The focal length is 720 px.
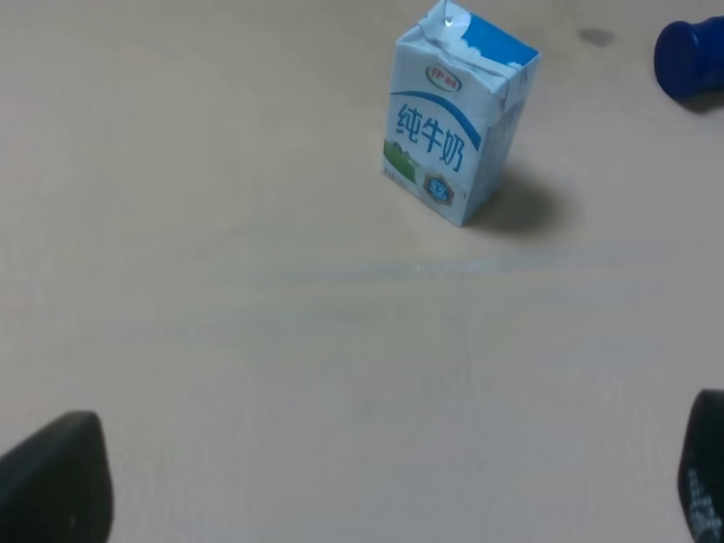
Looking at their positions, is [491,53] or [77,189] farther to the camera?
[77,189]

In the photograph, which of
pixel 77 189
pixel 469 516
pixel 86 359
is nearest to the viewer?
pixel 469 516

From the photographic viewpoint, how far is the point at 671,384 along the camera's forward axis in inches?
15.07

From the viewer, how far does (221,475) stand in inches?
13.73

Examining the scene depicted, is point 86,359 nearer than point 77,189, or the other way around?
point 86,359

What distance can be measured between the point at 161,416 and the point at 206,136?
0.188 metres

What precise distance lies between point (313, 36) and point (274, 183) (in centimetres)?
13.6

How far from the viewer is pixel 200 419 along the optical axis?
363 mm

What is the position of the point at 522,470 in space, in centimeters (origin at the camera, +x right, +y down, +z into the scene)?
(7.9, 9.8, 35.5)

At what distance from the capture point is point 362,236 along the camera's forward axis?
16.78 inches

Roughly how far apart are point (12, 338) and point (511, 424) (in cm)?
26.5

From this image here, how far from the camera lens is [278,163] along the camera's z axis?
1.486 ft

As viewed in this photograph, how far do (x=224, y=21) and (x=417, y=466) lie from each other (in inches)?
13.61

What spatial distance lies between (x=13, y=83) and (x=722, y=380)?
1.541 feet

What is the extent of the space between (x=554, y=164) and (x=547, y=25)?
132 mm

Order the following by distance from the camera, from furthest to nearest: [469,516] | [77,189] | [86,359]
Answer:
[77,189] > [86,359] > [469,516]

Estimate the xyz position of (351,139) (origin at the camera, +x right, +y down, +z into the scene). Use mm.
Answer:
(-7, -85, 466)

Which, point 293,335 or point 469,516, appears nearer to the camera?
point 469,516

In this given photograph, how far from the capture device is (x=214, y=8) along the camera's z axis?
52.7cm

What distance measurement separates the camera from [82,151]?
452 mm

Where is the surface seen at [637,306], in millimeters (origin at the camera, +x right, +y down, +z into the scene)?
(155, 20, 407)

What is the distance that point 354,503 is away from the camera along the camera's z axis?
0.344 meters

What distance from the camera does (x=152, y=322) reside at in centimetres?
39.1
